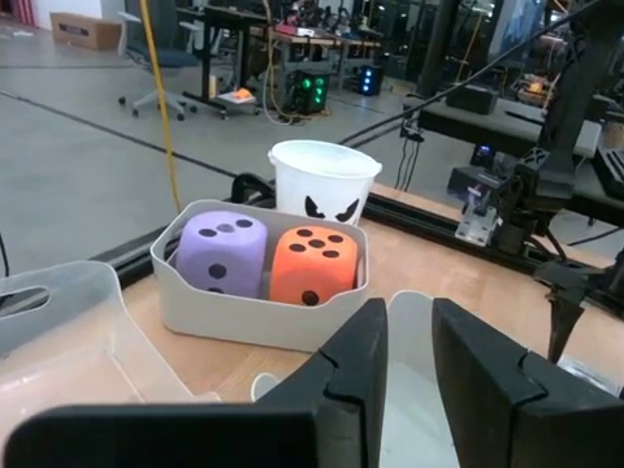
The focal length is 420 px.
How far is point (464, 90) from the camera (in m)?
1.017
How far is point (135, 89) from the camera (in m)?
4.277
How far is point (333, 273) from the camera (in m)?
0.401
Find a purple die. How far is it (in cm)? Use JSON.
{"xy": [222, 251], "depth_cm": 39.2}
